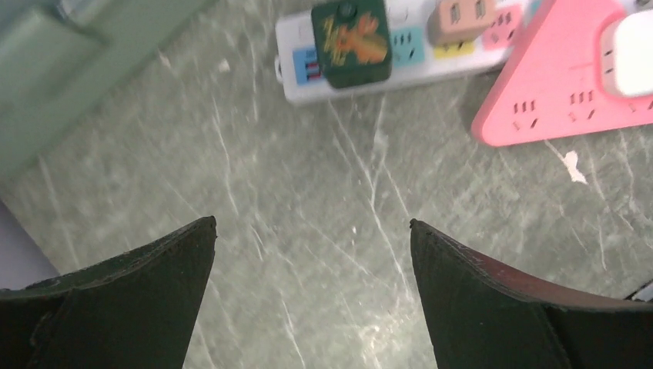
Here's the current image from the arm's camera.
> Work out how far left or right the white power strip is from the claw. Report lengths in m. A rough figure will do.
0.09 m to the right
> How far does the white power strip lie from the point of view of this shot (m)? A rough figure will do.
Around 0.29 m
